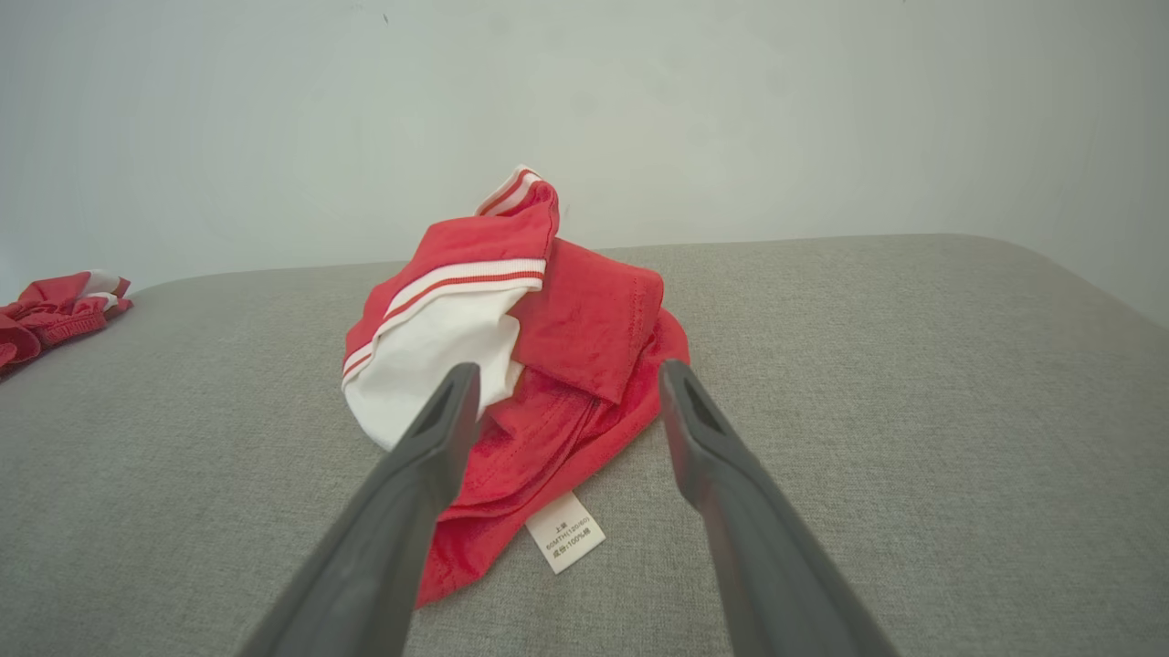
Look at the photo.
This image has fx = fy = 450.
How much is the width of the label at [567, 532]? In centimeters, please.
2.6
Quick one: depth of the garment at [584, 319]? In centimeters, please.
21.9
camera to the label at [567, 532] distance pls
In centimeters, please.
19.3
